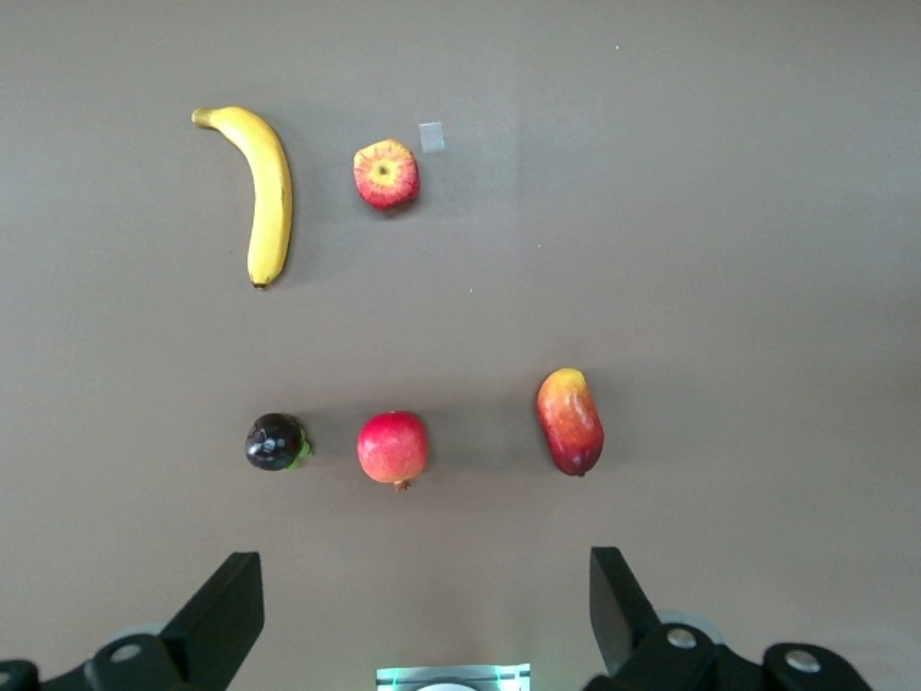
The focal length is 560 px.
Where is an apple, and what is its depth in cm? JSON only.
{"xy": [386, 176], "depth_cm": 54.6}
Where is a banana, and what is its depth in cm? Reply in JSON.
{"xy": [271, 187], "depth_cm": 56.5}
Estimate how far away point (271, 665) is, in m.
0.70
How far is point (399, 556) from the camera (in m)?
0.68
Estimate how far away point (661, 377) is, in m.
0.65
